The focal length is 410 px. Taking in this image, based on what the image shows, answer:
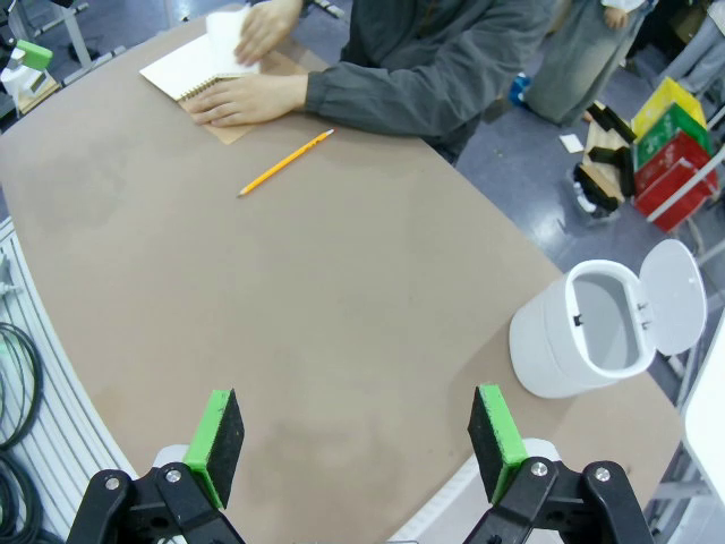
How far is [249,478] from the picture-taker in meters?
0.400

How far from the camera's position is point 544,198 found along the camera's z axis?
1.756 metres

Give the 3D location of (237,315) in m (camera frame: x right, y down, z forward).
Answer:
(-0.148, 0.039, 0.470)

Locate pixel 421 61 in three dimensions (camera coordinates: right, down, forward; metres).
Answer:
(0.099, -0.367, 0.614)

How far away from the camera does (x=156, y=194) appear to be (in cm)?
51.8

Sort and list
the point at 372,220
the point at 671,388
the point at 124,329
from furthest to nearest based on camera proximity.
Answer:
the point at 671,388 → the point at 372,220 → the point at 124,329

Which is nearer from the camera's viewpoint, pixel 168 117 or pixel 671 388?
pixel 168 117

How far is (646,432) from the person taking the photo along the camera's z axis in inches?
18.55

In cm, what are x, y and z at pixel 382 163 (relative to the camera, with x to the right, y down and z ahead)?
(2.9, -17.3, 58.4)

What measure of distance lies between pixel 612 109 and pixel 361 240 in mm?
2623

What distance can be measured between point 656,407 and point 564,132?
192.9 cm

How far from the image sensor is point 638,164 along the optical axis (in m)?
1.929

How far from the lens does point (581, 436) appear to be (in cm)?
46.1

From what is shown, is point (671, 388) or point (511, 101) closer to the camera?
point (671, 388)

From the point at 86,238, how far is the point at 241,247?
0.232 m

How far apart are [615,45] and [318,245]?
1760 mm

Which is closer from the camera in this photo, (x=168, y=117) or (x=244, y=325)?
(x=244, y=325)

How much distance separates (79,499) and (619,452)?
2.594 ft

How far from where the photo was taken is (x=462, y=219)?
56.4 centimetres

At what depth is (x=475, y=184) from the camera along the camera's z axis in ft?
5.680

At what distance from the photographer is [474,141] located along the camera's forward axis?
1.841 m

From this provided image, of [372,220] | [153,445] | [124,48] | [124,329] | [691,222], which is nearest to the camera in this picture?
[153,445]

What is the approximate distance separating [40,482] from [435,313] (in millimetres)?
671
